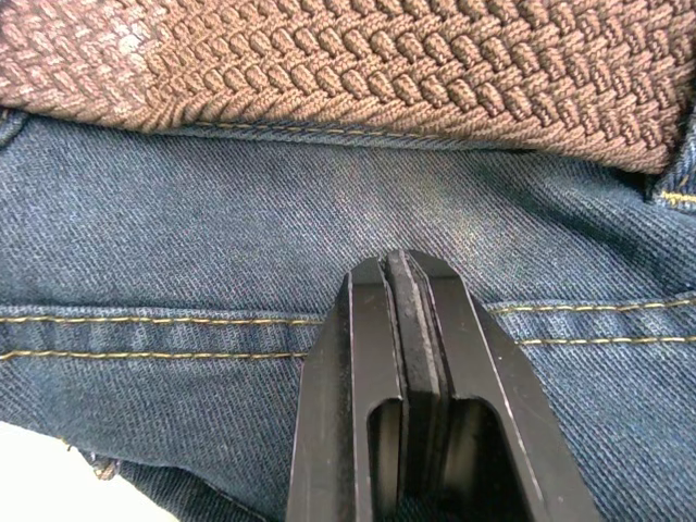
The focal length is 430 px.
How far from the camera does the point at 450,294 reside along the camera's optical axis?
0.074 m

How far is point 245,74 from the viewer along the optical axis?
0.099 meters

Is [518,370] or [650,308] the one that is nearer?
[518,370]

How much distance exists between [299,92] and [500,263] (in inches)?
2.41

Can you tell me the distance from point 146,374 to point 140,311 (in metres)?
0.014

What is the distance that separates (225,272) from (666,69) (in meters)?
0.104

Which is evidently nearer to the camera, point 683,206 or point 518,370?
point 518,370

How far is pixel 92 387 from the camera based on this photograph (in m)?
0.089

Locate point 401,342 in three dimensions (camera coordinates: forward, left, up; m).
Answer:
(0.066, -0.009, -0.013)

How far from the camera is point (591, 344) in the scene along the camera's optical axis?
90 millimetres

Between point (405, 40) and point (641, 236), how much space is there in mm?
67

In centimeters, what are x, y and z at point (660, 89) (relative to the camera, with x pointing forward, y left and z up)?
(8.9, -6.7, 3.5)

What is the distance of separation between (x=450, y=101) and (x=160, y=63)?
6.8 centimetres

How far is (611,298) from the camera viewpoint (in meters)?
0.093

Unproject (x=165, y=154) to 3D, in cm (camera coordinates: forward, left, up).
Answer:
(10.7, 4.5, 2.5)

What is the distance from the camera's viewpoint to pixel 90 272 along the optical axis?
0.095 meters

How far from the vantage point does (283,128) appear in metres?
0.103

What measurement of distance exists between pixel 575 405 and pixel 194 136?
106mm

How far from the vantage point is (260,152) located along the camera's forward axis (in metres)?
0.107

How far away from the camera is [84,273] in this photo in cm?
9.4
